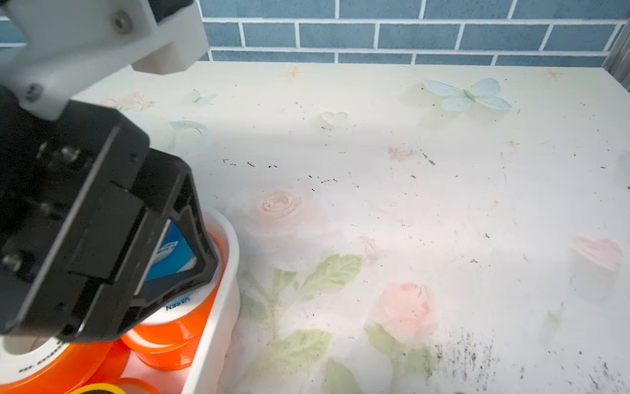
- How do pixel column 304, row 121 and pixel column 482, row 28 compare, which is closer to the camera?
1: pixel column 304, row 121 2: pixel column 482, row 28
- 1: pixel column 304, row 121
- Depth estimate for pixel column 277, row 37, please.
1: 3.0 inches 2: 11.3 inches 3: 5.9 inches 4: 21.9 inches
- 4: 21.9 inches
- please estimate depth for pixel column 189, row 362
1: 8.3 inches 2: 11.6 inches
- 1: 8.3 inches
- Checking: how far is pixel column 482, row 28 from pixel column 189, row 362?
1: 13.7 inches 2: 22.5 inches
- 2: 22.5 inches
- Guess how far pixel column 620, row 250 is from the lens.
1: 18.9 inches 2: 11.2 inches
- 2: 11.2 inches
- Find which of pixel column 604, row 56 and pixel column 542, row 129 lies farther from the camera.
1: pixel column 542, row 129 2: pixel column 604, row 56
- 2: pixel column 604, row 56
